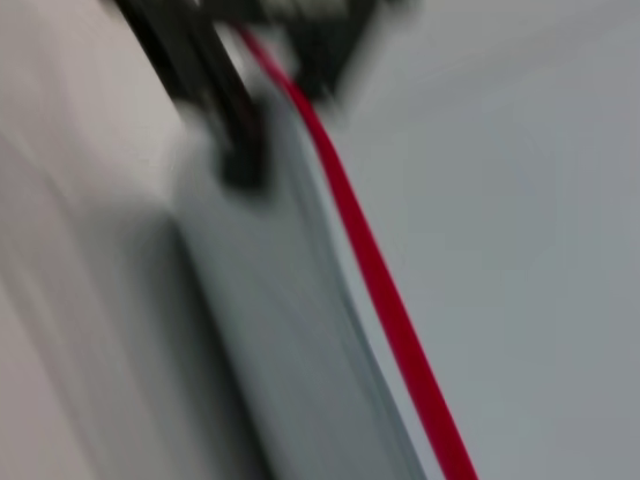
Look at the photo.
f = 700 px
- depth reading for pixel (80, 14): 371 mm
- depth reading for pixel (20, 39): 324 mm
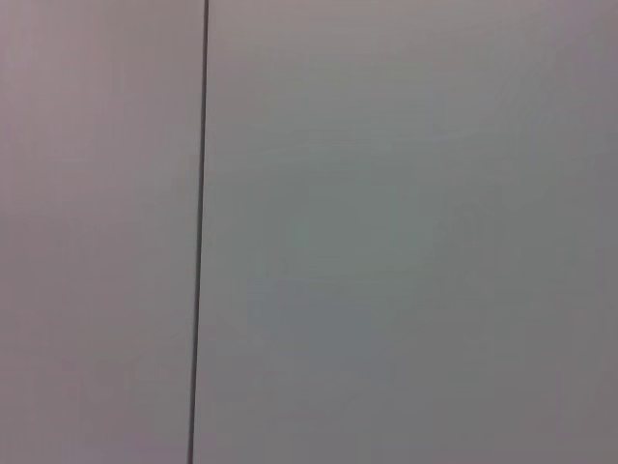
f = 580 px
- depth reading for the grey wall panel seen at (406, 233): 437 mm
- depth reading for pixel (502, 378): 403 mm
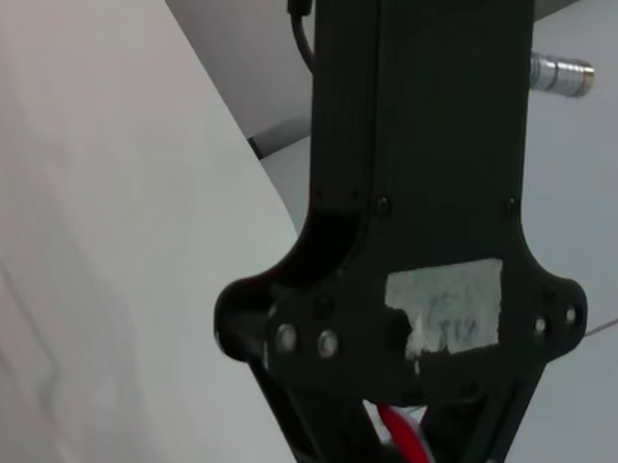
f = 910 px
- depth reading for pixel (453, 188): 211 mm
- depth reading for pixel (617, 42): 895 mm
